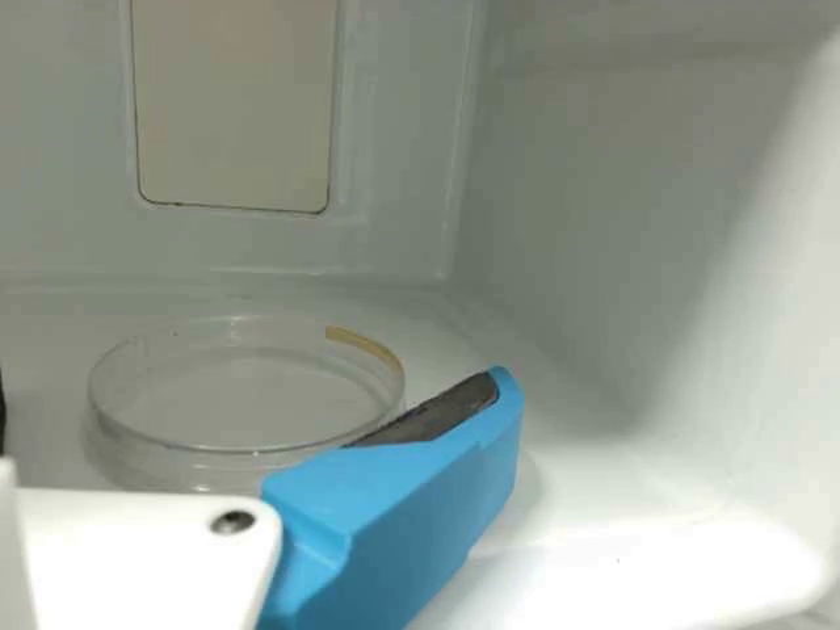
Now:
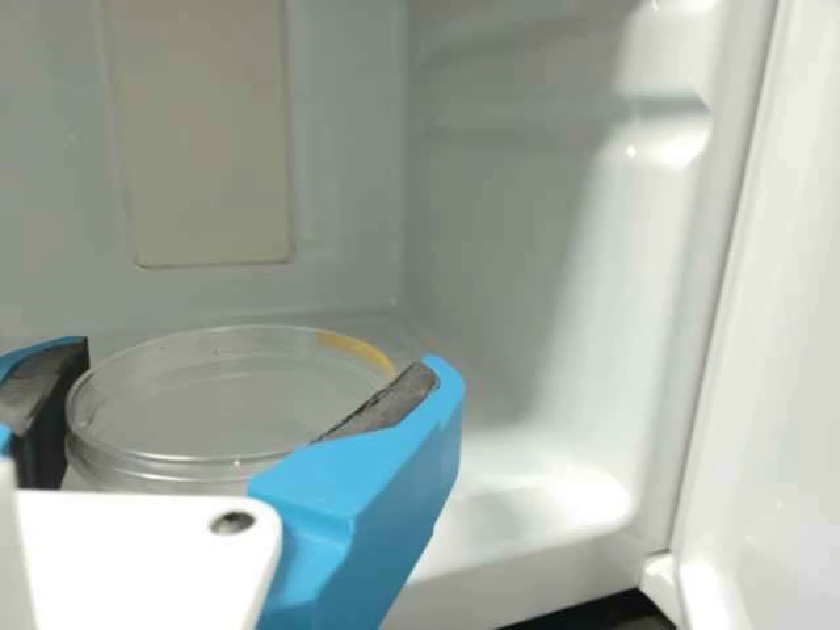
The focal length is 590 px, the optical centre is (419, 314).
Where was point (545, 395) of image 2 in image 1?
[680, 344]
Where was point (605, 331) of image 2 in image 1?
[823, 257]
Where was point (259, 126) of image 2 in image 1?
out of view
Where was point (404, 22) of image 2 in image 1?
out of view
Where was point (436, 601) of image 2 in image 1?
out of view
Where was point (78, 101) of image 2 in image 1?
out of view
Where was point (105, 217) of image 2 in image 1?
[93, 61]
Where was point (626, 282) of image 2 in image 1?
out of view
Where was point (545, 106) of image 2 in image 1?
out of view
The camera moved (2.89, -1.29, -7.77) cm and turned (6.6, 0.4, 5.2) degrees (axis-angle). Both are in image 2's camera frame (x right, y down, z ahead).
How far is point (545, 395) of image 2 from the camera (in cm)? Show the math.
Same point in image 1: (680, 344)
Lens distortion: small
Without the rotation = (680, 344) rotated by (-6.6, -0.4, -5.2) degrees = (682, 389)
Disparity in x = 682 - 545 = 137 px
Pixels from centre = 682 - 419 = 263 px
Depth = (focal length · move right - pixels from centre · move ahead) / disparity = (590 · 2.89 - 263 · (-7.77)) / 137 = (1705.1 - (-2043.51)) / 137 = 3748.61 / 137 = 27.4 cm
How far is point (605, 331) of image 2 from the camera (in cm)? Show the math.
Same point in image 1: (823, 257)
Lens distortion: small
Without the rotation = (823, 257) rotated by (-6.6, -0.4, -5.2) degrees = (810, 289)
Disparity in x = 810 - 605 = 205 px
Pixels from centre = 810 - 419 = 391 px
Depth = (focal length · move right - pixels from centre · move ahead) / disparity = (590 · 2.89 - 391 · (-7.77)) / 205 = (1705.1 - (-3038.07)) / 205 = 4743.17 / 205 = 23.1 cm
